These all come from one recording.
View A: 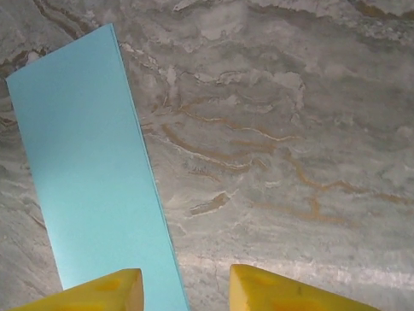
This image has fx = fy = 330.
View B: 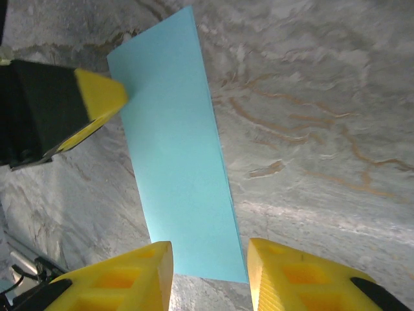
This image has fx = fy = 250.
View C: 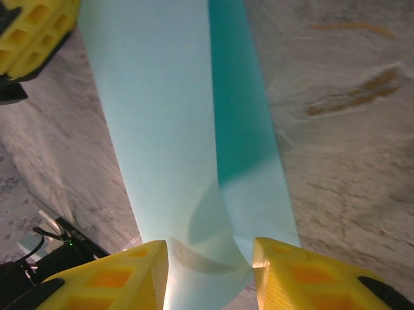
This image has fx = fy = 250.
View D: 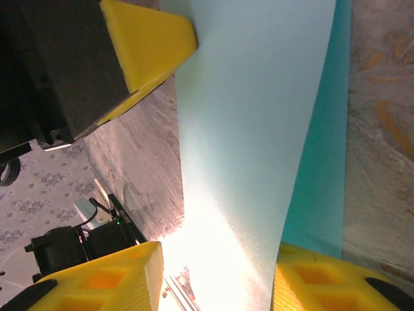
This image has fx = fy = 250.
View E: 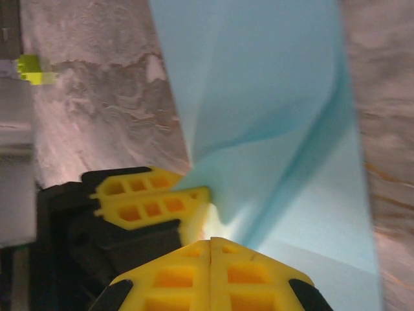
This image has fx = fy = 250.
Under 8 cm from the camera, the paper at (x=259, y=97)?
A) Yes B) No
B

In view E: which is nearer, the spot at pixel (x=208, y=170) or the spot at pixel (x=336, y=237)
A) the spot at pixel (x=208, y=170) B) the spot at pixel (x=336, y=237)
B

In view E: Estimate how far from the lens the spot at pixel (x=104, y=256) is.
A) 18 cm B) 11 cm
B

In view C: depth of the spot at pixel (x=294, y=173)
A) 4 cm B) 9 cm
B

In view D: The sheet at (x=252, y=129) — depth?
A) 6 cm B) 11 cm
B

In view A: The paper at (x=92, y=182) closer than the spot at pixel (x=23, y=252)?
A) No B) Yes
B

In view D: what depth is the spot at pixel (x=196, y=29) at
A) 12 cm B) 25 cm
A

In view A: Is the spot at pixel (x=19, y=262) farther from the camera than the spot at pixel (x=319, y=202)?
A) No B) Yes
B

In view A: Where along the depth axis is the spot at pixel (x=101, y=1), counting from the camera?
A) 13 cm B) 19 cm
B

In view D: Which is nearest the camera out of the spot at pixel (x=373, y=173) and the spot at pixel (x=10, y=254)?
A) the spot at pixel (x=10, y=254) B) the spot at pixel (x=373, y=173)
B

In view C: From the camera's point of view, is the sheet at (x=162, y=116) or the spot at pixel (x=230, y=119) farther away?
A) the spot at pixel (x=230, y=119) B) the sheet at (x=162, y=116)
B

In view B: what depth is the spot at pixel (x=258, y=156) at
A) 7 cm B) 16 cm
B

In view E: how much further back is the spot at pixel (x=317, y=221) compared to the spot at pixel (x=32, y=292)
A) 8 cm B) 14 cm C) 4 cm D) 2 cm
D

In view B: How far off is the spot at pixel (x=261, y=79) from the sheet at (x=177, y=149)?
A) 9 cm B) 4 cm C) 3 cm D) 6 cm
A

